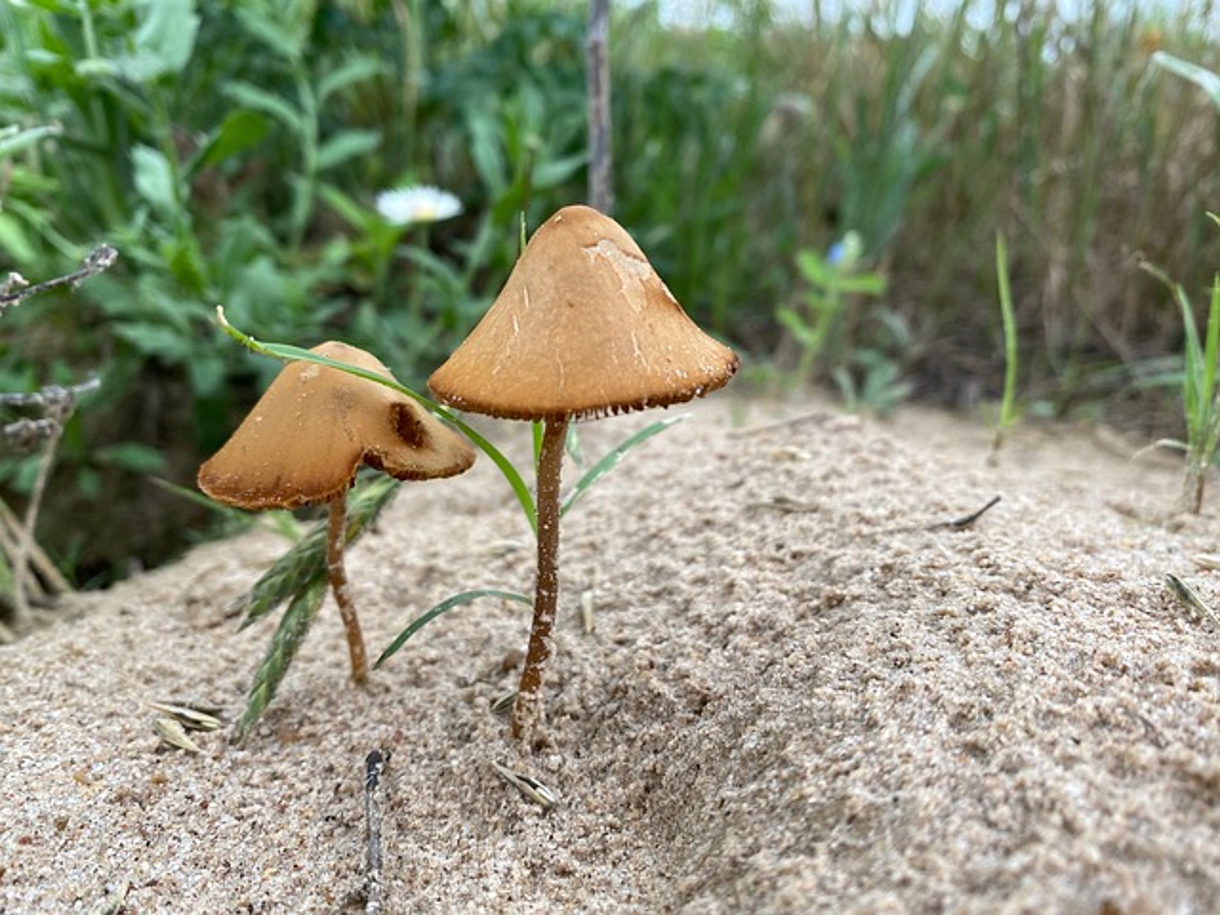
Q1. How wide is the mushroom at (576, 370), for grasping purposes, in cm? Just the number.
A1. 2.5

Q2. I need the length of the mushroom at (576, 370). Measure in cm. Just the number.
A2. 4.9

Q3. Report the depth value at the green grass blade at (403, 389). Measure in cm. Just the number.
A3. 14.8

